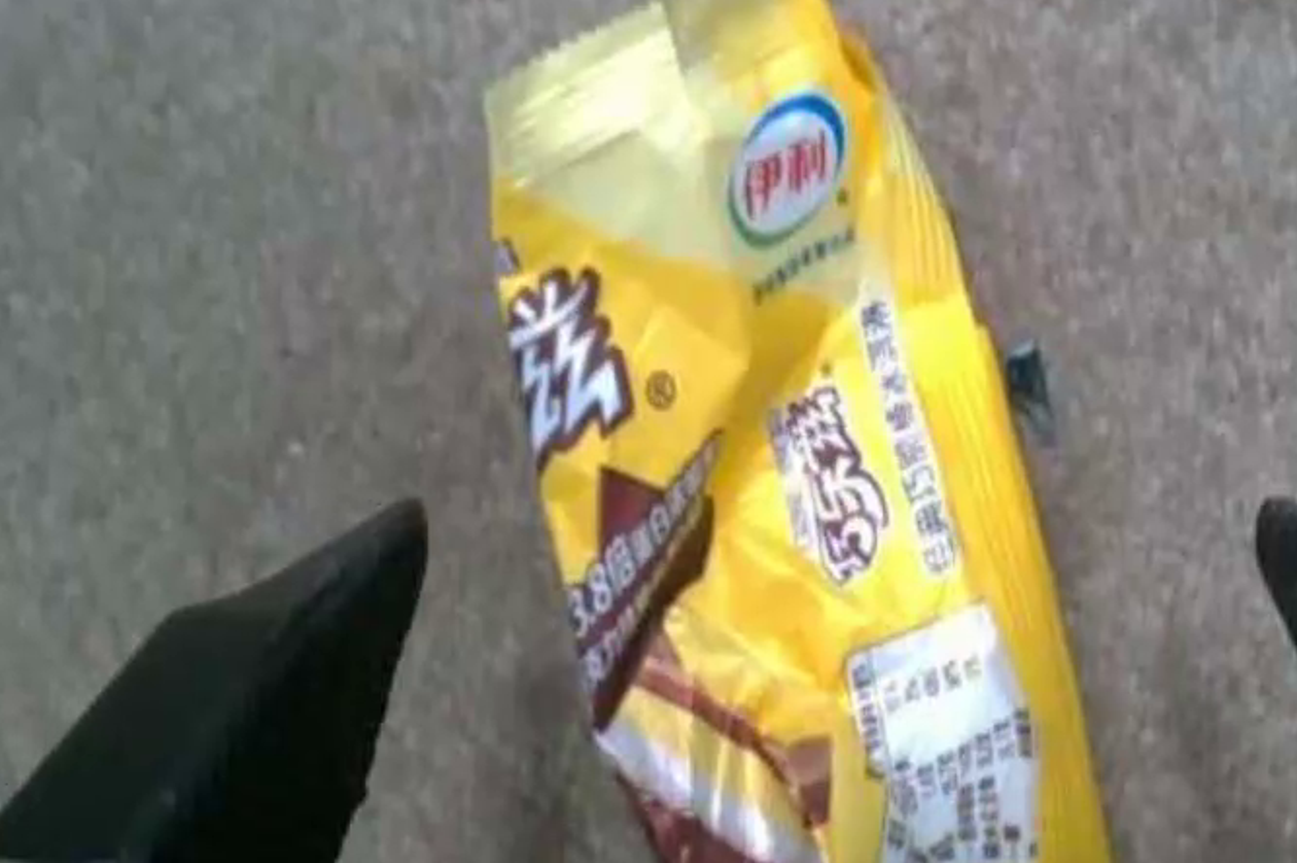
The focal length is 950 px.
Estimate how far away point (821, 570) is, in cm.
14.2
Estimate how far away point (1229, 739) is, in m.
0.16
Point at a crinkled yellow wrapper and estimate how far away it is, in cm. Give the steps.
Position in the image: (792, 601)
Endpoints: (568, 615), (1038, 525)
Apparent size = sqrt((1038 - 568)^2 + (615 - 525)^2) = 479 px
Actual size: about 7.2 cm
Depth = focal length * actual size / apparent size = 950 * 7.2 / 479 = 14.3 cm
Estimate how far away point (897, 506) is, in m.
0.14
